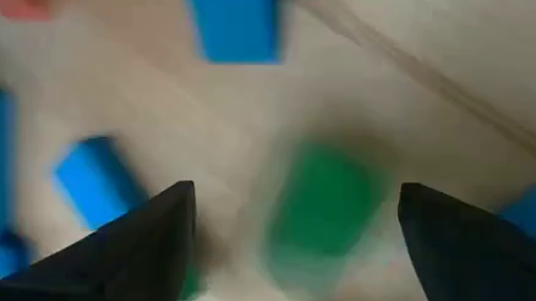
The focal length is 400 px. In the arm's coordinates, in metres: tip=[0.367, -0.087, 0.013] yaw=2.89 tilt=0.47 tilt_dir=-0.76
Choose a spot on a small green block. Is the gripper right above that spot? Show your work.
Small green block: at (323, 203)
Going straight down, the gripper lands at: (315, 192)
Gap right in the picture ≈ 0.003 m
Gap up in the picture ≈ -0.003 m
Picture right, in the arm's axes = (cos(yaw), sin(yaw)) = (cos(2.89), sin(2.89)) = (-0.969, 0.249)
Picture up, in the arm's axes = (-sin(yaw), cos(yaw)) = (-0.249, -0.969)
Move = gap right × picture right + gap up × picture up = 0.003 × (-0.969, 0.249) + (-0.003) × (-0.249, -0.969) = (-0.002, 0.004) m
Goal = tip + move = (0.367, -0.087) + (-0.002, 0.004) = (0.365, -0.083) m
Length of the move = √((-0.002)² + 0.004²) = 0.004 m
Lined up (within 0.02 m)? 0.004 < 0.02, so yes
